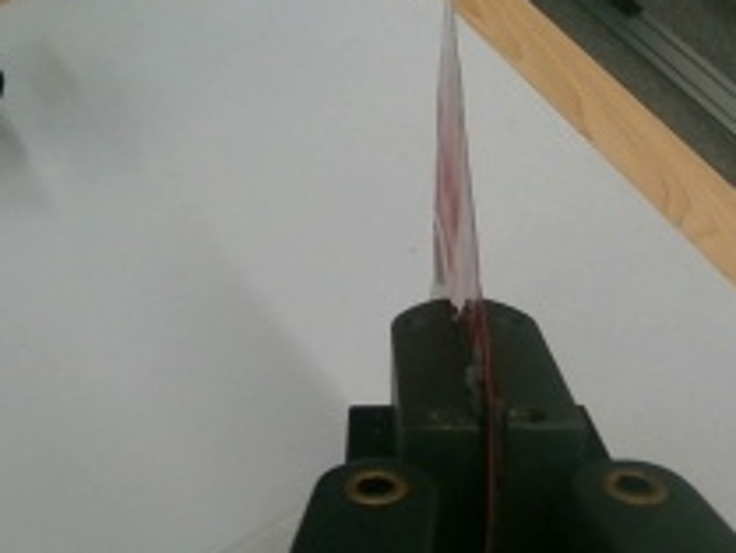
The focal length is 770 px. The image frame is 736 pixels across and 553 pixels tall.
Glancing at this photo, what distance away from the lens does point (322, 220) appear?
450 millimetres

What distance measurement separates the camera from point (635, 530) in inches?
2.52

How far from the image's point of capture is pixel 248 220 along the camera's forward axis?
45.5 cm

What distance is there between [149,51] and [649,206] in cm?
34.6

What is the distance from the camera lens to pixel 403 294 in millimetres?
420

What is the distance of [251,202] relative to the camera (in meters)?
0.461

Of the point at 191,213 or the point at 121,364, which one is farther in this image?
the point at 191,213

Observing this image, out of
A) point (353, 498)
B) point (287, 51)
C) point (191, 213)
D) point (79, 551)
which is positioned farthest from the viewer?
point (287, 51)

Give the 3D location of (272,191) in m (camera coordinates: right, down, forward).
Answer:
(-0.056, -0.050, 0.464)

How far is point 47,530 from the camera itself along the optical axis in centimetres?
36.6

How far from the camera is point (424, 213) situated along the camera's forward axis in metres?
0.448

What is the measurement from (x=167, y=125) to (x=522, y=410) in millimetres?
456

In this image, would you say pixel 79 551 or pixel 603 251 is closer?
pixel 79 551

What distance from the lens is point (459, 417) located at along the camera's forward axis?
83mm

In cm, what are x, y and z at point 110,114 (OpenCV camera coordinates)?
(-16.6, -10.5, 50.8)

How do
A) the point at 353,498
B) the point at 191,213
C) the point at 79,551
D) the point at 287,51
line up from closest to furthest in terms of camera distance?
the point at 353,498 < the point at 79,551 < the point at 191,213 < the point at 287,51

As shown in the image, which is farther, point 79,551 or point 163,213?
point 163,213

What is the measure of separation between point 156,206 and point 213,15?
16.6 cm

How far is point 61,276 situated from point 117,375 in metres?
0.077

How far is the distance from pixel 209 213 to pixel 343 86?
125 millimetres

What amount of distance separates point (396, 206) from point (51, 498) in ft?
0.792

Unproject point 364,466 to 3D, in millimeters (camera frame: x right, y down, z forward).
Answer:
(0, 19, 77)

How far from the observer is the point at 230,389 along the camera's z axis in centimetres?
39.8
